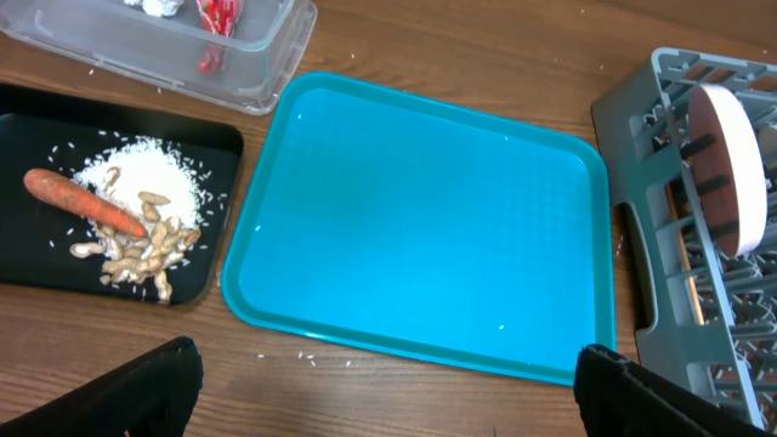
forward distance from fingertips along the gripper's pointing direction to the carrot at 46,183: 25.9 centimetres
tool tip to the grey rack at 708,340: 40.5 centimetres
end effector tip to the teal tray at 421,250 distance: 33.5 centimetres
